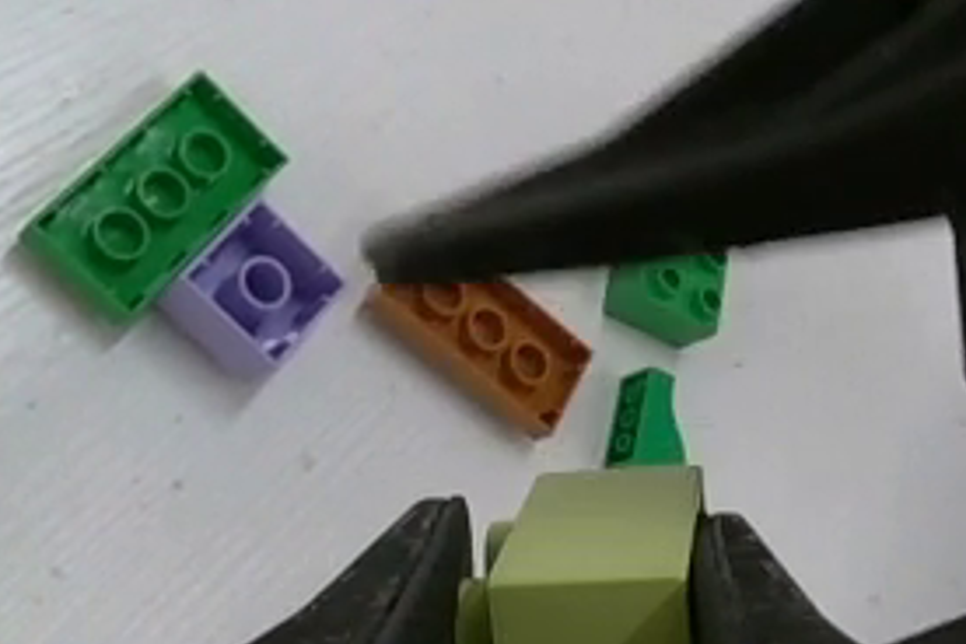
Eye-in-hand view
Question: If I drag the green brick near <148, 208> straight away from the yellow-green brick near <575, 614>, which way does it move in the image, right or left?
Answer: left

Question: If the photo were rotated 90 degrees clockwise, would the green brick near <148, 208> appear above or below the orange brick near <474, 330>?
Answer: above

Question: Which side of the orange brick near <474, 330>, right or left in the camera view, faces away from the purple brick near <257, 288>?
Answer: right

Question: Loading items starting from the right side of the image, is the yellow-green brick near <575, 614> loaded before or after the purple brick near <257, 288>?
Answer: before

